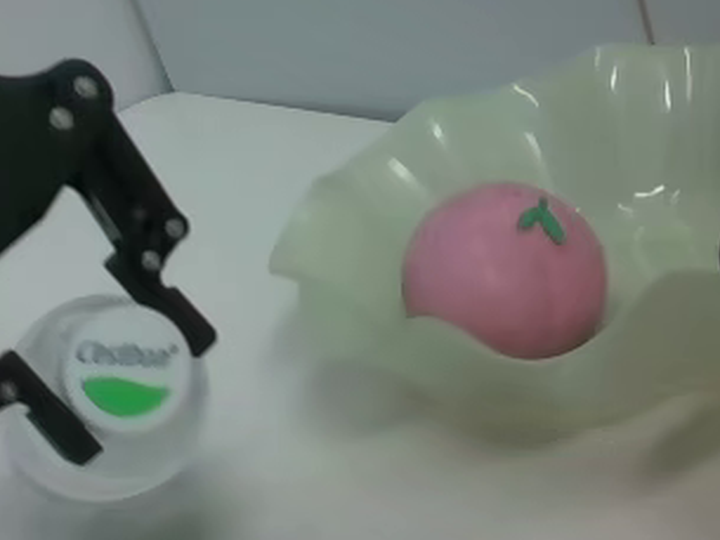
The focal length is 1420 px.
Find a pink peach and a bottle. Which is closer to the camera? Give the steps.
Pink peach: at (506, 265), depth: about 45.4 cm
Bottle: at (116, 406), depth: about 38.8 cm
Comparison: 38.8 < 45.4
Answer: bottle
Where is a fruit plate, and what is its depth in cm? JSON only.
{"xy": [671, 211], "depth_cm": 53.7}
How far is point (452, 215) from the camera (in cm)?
47.4
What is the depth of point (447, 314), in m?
0.462
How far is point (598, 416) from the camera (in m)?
0.436
